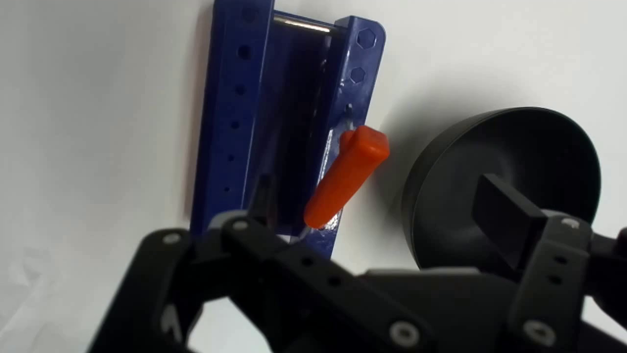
Prompt: Estimate depth: the surface at x=5, y=201. [inches] No need to be exact. Leave out the unit.
Response: 11

Prompt: Depth check: is the surface at x=400, y=71 in front of the surface at x=488, y=292 from the camera's point of view? (yes/no)
Response: no

Prompt: depth from camera for the surface at x=453, y=240
[inches] No need to be exact. Leave out the unit.
Response: 13

Prompt: Checking: how far is the surface at x=5, y=201 from the surface at x=488, y=292 in inches? No need to be exact. Leave out the unit.
Response: 14

